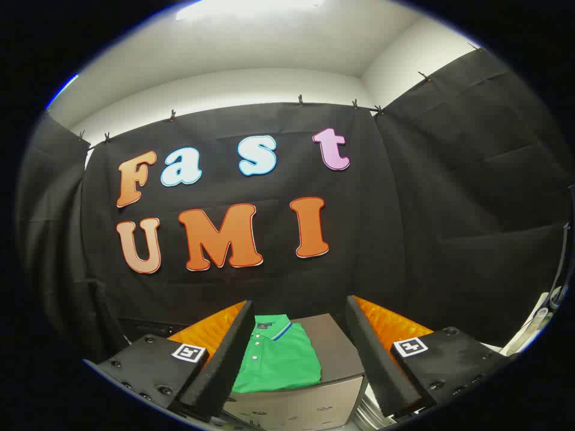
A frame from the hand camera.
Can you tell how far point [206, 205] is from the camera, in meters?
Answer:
0.867
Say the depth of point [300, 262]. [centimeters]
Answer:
87.3
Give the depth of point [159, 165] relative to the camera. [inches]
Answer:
35.0
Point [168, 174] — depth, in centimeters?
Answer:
88.3
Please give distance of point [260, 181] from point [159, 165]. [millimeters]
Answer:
599
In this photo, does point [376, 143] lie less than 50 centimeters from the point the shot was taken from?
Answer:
no
